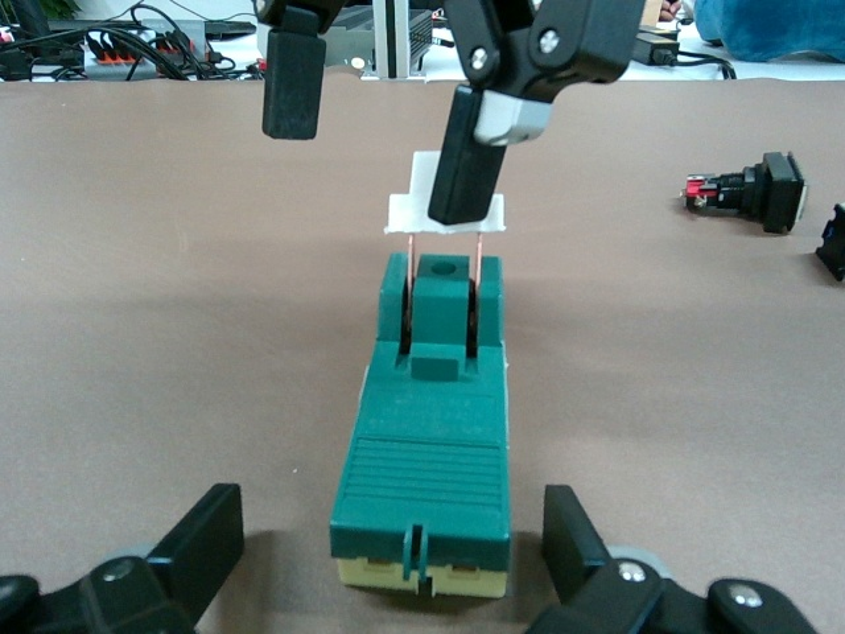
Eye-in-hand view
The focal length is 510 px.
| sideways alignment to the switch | Right 0.4 in |
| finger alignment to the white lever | Right 0.1 in; up 4.1 in |
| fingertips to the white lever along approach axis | 1.0 in |
